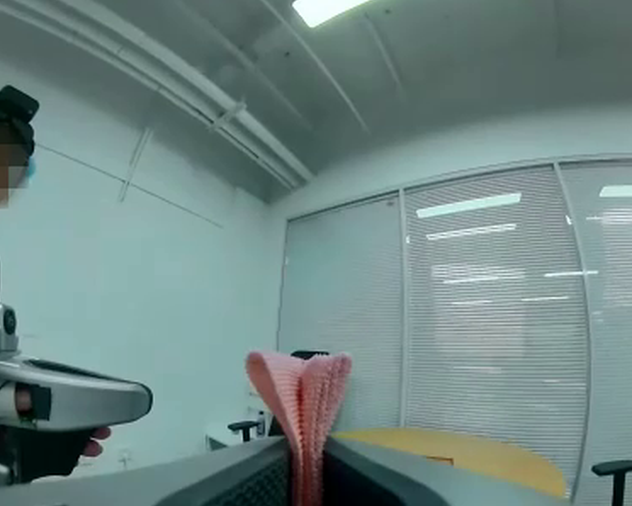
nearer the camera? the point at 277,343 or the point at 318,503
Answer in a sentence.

In the comparison between the point at 277,343 and the point at 318,503, the closer to the camera is the point at 318,503.

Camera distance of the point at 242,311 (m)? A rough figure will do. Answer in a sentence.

The point at 242,311 sits 2.2 m from the camera.

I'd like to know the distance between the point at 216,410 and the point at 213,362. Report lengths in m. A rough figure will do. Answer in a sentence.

The estimated distance from the point at 213,362 to the point at 216,410 is 0.4 m.

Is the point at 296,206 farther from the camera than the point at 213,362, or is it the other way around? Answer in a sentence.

As for the point at 296,206 and the point at 213,362, the farther away is the point at 296,206.

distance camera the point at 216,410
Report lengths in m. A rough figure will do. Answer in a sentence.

The picture puts the point at 216,410 at a depth of 1.8 m.

